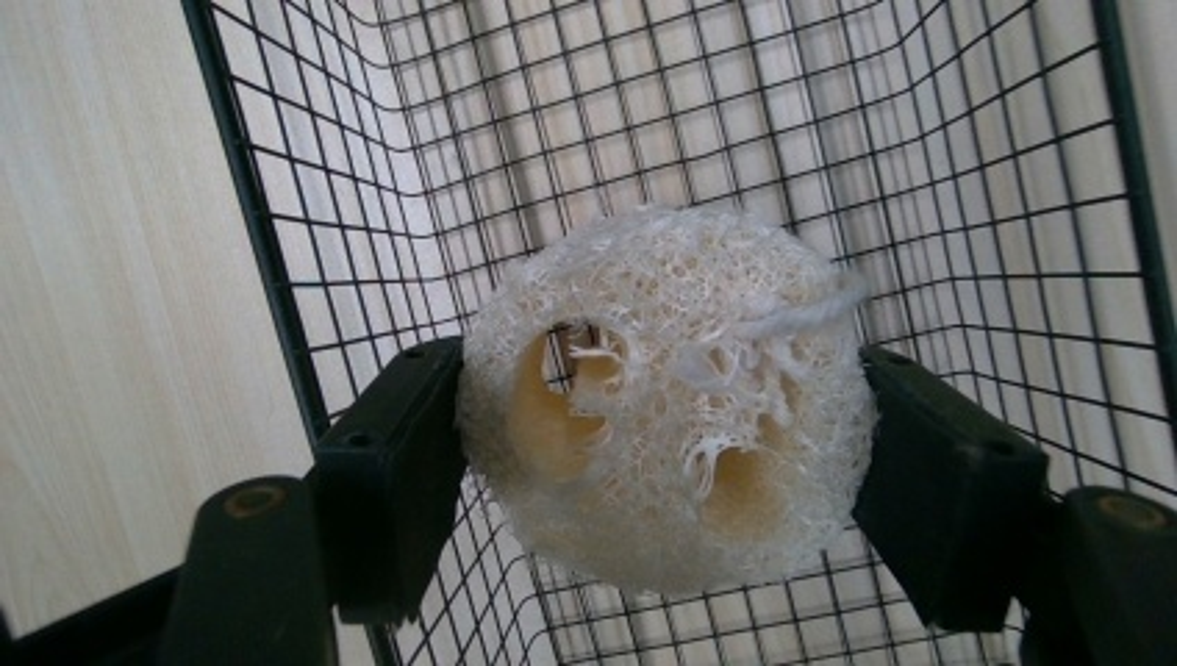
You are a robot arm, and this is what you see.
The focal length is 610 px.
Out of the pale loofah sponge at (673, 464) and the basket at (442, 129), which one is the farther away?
the basket
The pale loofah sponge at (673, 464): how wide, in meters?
about 0.054m
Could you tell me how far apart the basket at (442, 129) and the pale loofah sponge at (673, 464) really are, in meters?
about 0.146m
